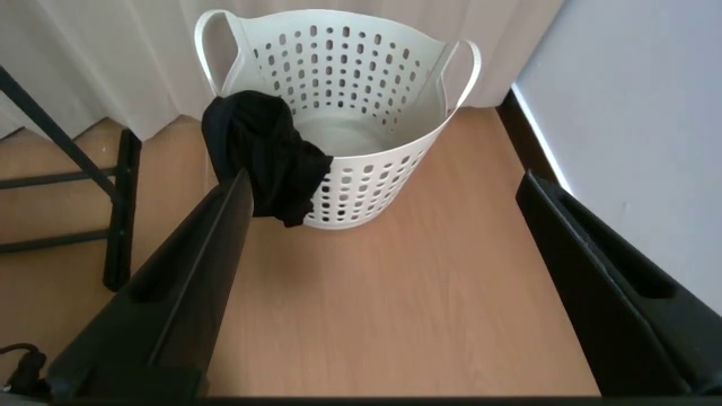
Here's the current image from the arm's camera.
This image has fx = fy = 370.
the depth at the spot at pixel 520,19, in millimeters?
~830 millimeters

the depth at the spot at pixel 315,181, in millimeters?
~583 millimeters

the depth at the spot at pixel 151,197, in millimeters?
~869 millimeters

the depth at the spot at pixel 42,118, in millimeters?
~589 millimeters

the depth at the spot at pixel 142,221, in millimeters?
~837 millimeters

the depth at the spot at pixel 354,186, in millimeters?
~654 millimeters

